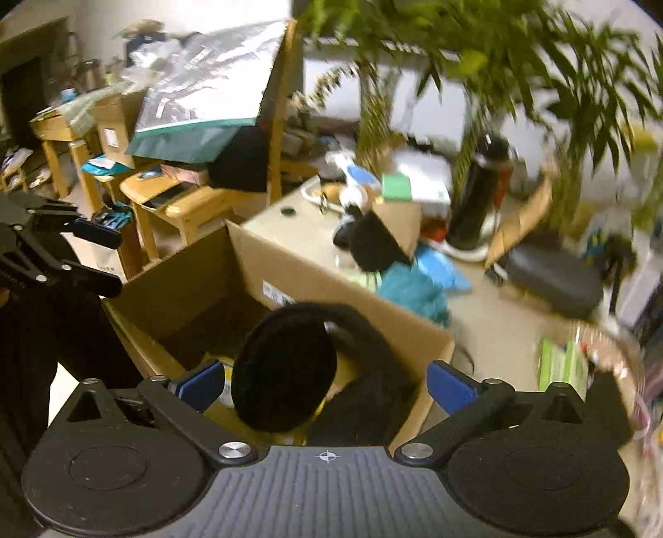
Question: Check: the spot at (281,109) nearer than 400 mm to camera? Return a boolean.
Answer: False

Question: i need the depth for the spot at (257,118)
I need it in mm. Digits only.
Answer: 680

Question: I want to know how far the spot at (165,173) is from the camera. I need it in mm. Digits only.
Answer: 818

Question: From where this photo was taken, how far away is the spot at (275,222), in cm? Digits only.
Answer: 61.9

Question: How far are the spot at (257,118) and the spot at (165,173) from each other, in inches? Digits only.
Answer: 14.1

